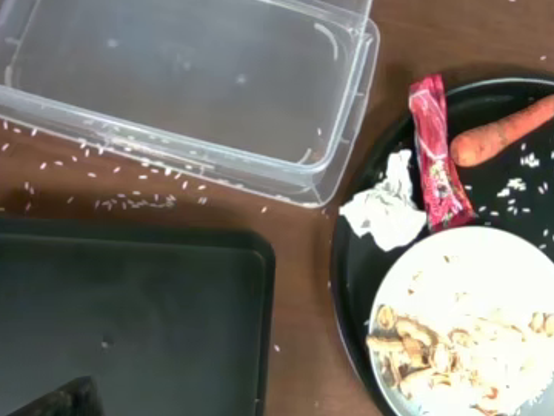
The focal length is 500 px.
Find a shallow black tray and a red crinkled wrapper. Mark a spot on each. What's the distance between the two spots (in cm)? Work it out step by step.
Shallow black tray: pixel (46, 302), depth ≈ 40.5 cm
Red crinkled wrapper: pixel (447, 202), depth ≈ 43.7 cm
Difference across the image ≈ 34.2 cm
Depth difference = 43.7 - 40.5 = 3.2 cm
Distance = √(difference across the image² + depth difference²) = √(34.2² + 3.2²) = 34.3 cm
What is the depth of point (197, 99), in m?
0.445
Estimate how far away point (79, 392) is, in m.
0.088
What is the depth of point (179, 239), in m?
0.421
